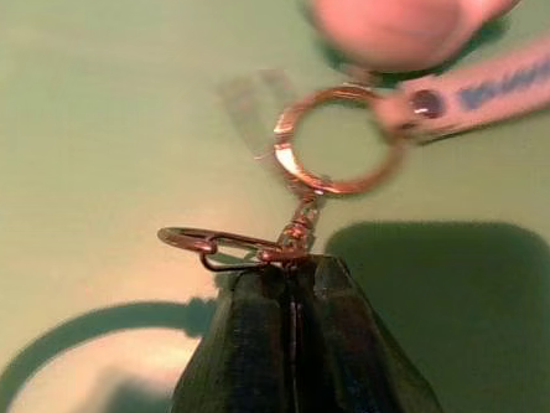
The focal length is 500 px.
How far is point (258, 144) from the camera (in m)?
0.12
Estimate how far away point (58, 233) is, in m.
0.12
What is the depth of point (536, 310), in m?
0.11
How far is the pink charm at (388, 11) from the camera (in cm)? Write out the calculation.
Real size: about 4.7 cm
Edges: (312, 11), (507, 11)
Apparent size = 507 - 312 = 195 px
Depth = focal length * real size / apparent size = 500 * 4.7 / 195 = 12.1 cm
